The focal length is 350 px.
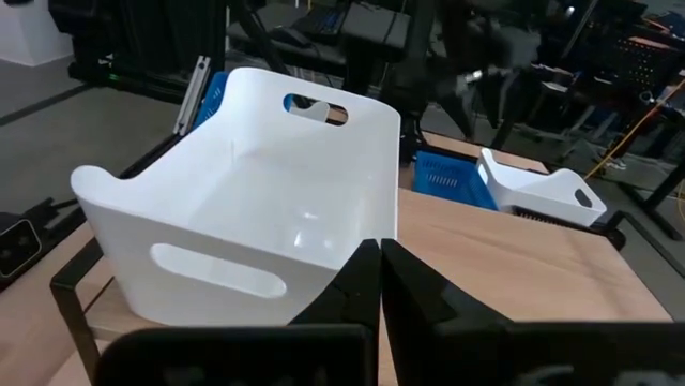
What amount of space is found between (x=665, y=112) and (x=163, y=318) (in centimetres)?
329.5

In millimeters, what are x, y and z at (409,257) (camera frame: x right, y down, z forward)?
(15, 16, 89)

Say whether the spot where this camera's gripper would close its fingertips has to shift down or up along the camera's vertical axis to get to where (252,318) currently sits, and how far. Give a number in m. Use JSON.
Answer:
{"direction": "down", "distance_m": 0.046}

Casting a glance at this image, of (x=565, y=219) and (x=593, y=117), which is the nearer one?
(x=565, y=219)

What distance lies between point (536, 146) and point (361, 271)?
3913 millimetres

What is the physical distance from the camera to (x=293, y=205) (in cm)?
31.3

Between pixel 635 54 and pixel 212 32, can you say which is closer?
pixel 212 32

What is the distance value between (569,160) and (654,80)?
124.6cm

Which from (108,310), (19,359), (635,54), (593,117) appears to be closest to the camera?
(108,310)

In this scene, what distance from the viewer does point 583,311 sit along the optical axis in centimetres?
26.8

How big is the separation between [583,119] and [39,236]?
4158mm

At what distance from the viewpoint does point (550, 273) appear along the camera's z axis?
296 mm

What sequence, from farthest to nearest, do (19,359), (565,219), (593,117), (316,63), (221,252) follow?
(593,117)
(316,63)
(565,219)
(19,359)
(221,252)

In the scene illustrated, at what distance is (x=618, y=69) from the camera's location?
87.79 inches

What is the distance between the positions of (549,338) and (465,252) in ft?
0.898

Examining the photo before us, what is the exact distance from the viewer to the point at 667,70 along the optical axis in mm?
2148

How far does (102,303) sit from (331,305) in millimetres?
182

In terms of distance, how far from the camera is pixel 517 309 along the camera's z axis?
0.833 ft

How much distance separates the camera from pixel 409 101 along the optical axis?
0.631 m

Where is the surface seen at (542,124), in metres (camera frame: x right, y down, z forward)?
(1.967, -0.695, 3.522)

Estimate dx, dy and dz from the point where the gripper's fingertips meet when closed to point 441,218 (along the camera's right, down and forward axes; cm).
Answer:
(7.6, 0.5, 21.7)

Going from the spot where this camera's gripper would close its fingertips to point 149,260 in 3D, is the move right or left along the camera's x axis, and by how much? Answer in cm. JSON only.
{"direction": "left", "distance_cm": 10.5}

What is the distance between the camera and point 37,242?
1.163ft

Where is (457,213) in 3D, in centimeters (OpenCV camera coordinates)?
(10.6, 2.0, 34.0)

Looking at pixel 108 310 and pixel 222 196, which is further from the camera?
pixel 222 196

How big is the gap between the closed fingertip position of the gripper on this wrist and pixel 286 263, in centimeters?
5.6

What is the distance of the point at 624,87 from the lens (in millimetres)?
2252
